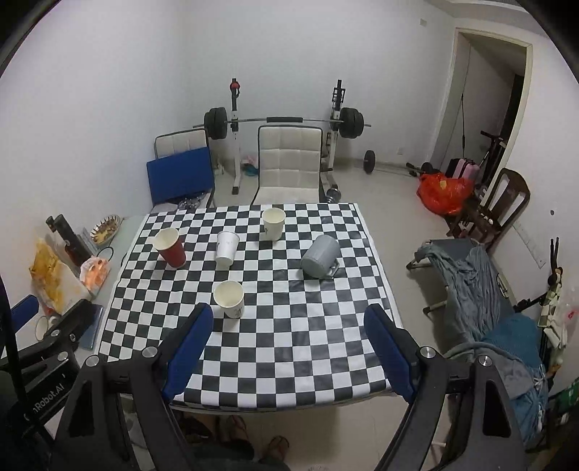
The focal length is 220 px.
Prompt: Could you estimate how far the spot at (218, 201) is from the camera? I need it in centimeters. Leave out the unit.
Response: 207.4

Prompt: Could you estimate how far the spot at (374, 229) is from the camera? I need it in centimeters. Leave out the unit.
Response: 187.0

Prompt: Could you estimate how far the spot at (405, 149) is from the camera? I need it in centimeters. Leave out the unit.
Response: 251.7

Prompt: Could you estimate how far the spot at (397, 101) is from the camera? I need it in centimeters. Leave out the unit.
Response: 202.4

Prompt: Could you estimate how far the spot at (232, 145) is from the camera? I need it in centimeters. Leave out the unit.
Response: 230.9

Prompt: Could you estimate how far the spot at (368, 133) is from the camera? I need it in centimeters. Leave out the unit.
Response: 236.9

